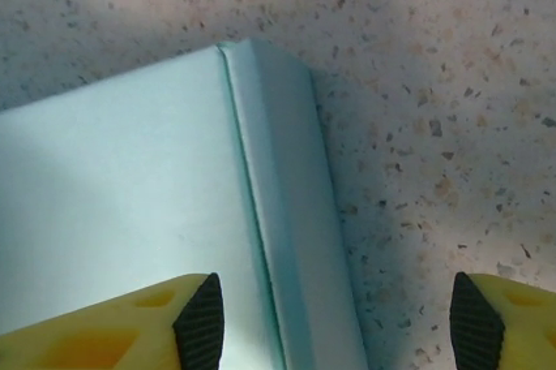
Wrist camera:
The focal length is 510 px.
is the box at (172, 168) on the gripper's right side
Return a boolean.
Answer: False
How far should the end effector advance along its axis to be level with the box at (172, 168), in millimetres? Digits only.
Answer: 25
